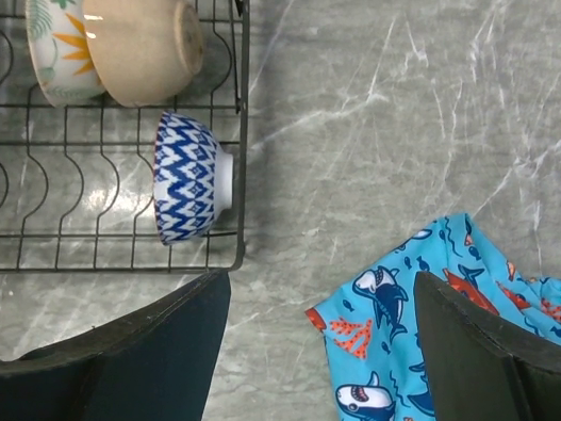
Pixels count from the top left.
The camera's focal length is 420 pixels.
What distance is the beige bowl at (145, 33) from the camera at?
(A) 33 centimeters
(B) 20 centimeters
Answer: (A) 33 centimeters
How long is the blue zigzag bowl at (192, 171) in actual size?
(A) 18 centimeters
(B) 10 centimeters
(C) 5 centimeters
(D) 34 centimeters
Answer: (B) 10 centimeters
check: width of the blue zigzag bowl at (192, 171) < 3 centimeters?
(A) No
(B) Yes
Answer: (A) No
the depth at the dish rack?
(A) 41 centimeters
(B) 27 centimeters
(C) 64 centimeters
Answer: (A) 41 centimeters
